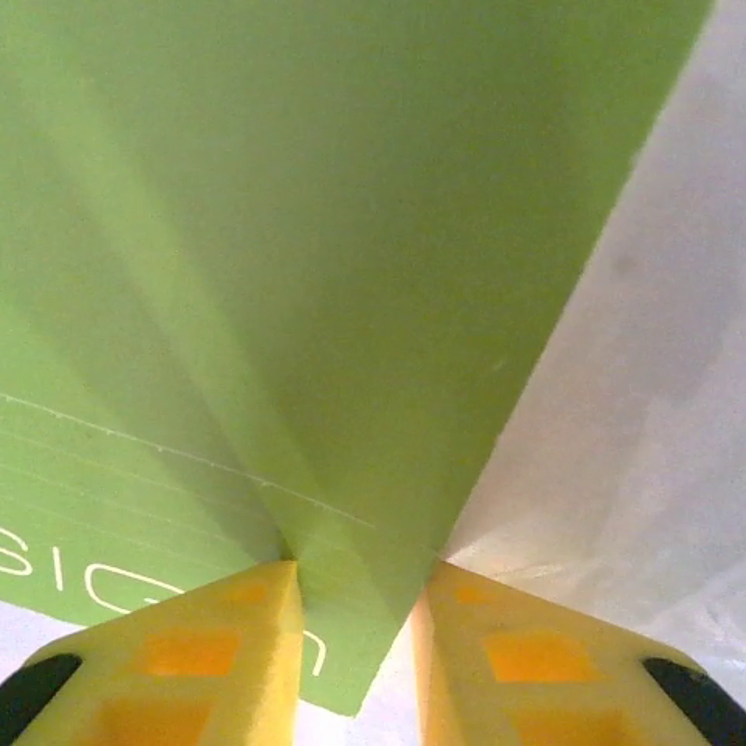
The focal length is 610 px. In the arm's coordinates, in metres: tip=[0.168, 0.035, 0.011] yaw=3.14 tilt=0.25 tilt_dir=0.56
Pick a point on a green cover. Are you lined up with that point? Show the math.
Green cover: pixel (218, 275)
Where the gripper would land: (360, 591)
Offset right in the image ~ -0.016 m
Offset up in the image ~ 0.051 m
Image right, in the arm's axes = (cos(yaw), sin(yaw)) = (cos(3.14), sin(3.14)) = (-1.000, 0.002)
Image up, in the arm's axes = (-sin(yaw), cos(yaw)) = (-0.002, -1.000)
Move = offset right * image right + offset up * image up = -0.016 * (-1.000, 0.002) + 0.051 * (-0.002, -1.000) = (0.016, -0.051) m
Goal = tip + move = (0.168, 0.035) + (0.016, -0.051) = (0.184, -0.016) m
Length of the move = sqrt(0.016**2 + (-0.051)**2) = 0.053 m
Lined up (within 0.02 m)? 0.053 >= 0.02, so no
